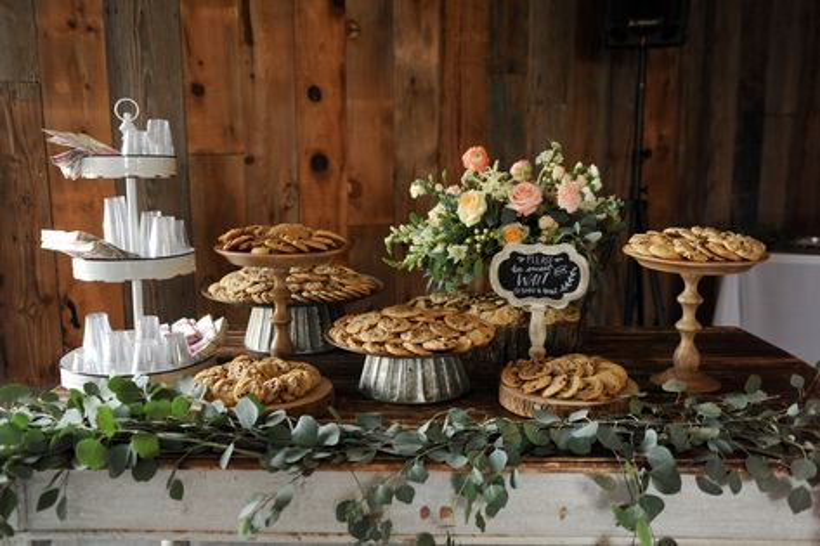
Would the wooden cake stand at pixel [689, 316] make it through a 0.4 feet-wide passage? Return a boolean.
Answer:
false
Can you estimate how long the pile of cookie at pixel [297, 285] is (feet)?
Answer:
1.2 feet
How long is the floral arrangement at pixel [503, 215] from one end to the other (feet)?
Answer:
1.6 feet
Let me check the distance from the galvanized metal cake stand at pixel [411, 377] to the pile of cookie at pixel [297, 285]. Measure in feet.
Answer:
1.4 feet
